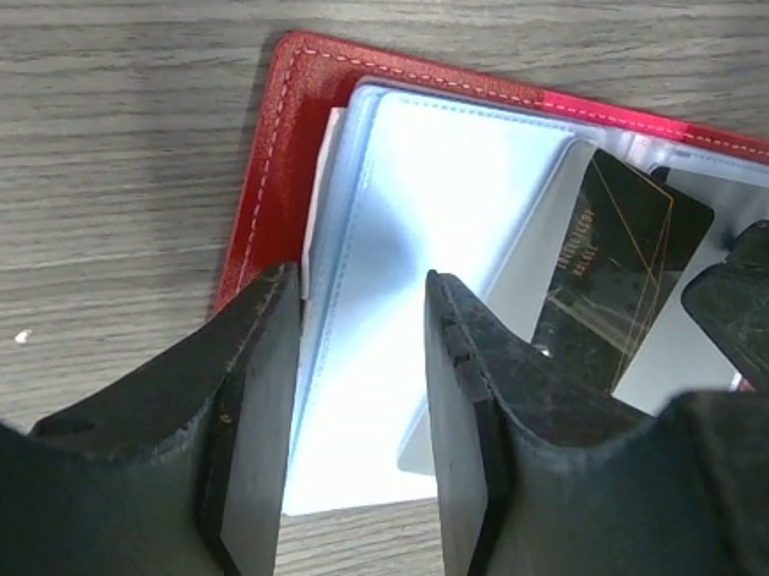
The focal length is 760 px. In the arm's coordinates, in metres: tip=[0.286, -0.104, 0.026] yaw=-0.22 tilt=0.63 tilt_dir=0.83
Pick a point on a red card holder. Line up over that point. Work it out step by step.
Red card holder: at (318, 69)
Spot straight below the gripper: (341, 265)
Gap right in the image: about -0.004 m
Gap up in the image: about 0.040 m
Image right, in the arm's axes = (cos(yaw), sin(yaw)) = (cos(-0.22), sin(-0.22)) = (0.976, -0.218)
Image up, in the arm's axes = (-sin(yaw), cos(yaw)) = (0.218, 0.976)
Move = gap right * image right + gap up * image up = -0.004 * (0.976, -0.218) + 0.040 * (0.218, 0.976) = (0.005, 0.040) m
Target = tip + move = (0.286, -0.104) + (0.005, 0.040) = (0.291, -0.064) m
Length of the move = sqrt(0.005^2 + 0.040^2) = 0.040 m
Already lined up (within 0.02 m)? 0.040 >= 0.02, so no
